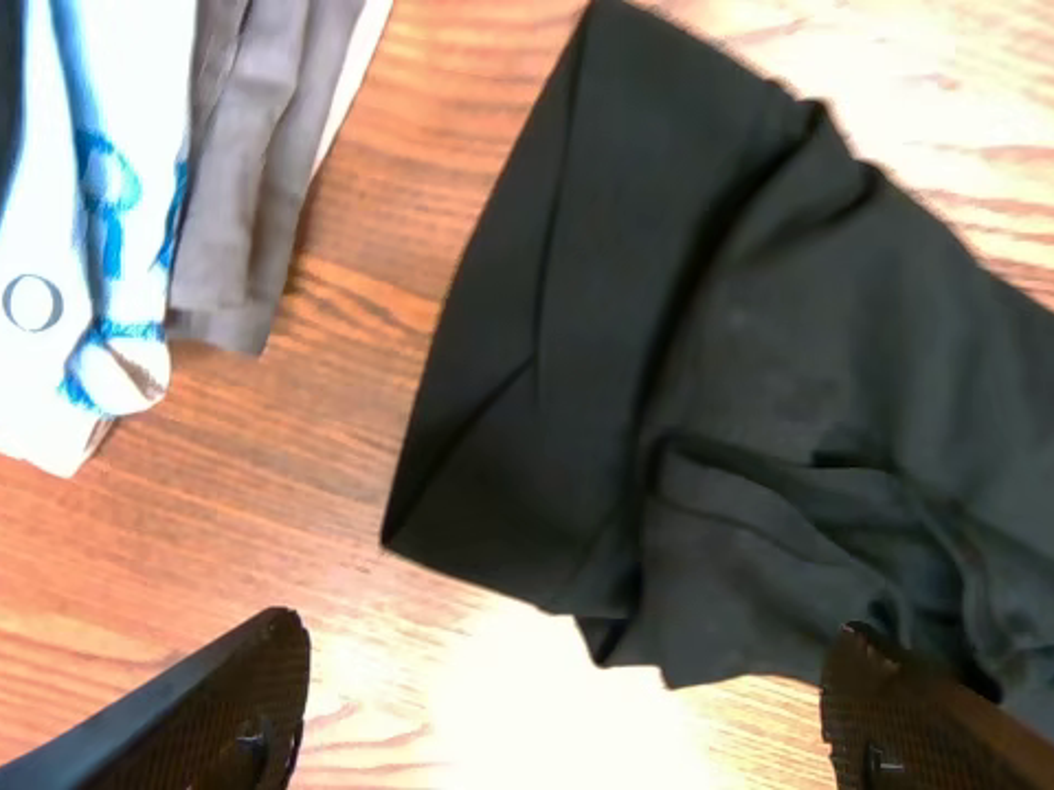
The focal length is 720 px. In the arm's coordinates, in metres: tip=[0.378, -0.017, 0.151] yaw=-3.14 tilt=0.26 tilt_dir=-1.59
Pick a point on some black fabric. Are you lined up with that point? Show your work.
Black fabric: pixel (771, 435)
Spot straight below the gripper: (567, 407)
Gap right in the image ≈ 0.066 m
Gap up in the image ≈ -0.005 m
Image right, in the arm's axes = (cos(yaw), sin(yaw)) = (cos(-3.14), sin(-3.14)) = (-1.000, -0.002)
Image up, in the arm's axes = (-sin(yaw), cos(yaw)) = (0.002, -1.000)
Move = gap right × image right + gap up × image up = 0.066 × (-1.000, -0.002) + (-0.005) × (0.002, -1.000) = (-0.066, 0.005) m
New position = tip + move = (0.378, -0.017) + (-0.066, 0.005) = (0.312, -0.012) m
Length of the move = √((-0.066)² + 0.005²) = 0.066 m
Lined up (within 0.02 m)? 0.066 ≥ 0.02, so no
